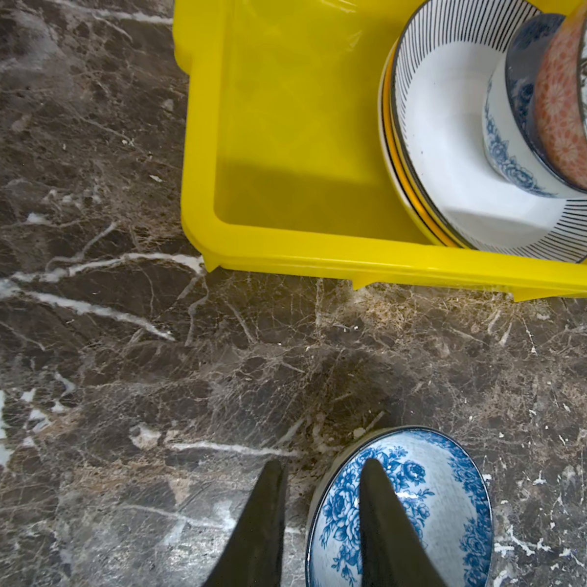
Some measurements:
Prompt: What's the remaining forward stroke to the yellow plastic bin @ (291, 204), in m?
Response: 0.176 m

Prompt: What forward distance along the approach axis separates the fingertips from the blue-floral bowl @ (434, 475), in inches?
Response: 3.3 in

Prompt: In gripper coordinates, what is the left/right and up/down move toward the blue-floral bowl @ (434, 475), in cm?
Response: Right by 7.8 cm, down by 11.4 cm

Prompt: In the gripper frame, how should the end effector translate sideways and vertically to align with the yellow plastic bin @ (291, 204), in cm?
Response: Left by 1.9 cm, up by 3.5 cm

